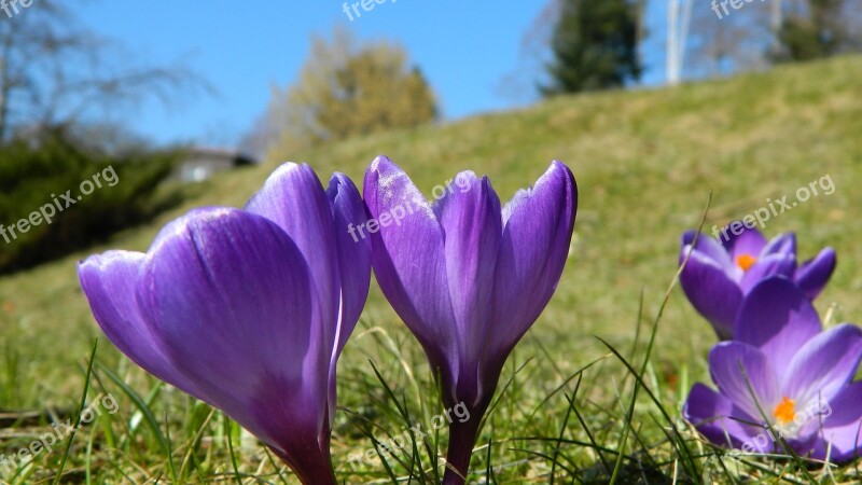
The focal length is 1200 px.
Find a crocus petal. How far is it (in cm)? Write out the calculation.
Position in the image: (239, 320)
Opposite edges: (183, 217), (304, 441)
Span in pixels = sqrt((304 - 183)^2 + (441 - 217)^2) = 255 px
Real span: about 4.2 cm
Distance from the camera = focal length * real span / span in pixels = 1200 * 4.2 / 255 = 19.8 cm
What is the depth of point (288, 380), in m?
0.20
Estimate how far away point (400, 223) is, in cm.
21.2
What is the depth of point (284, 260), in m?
0.20
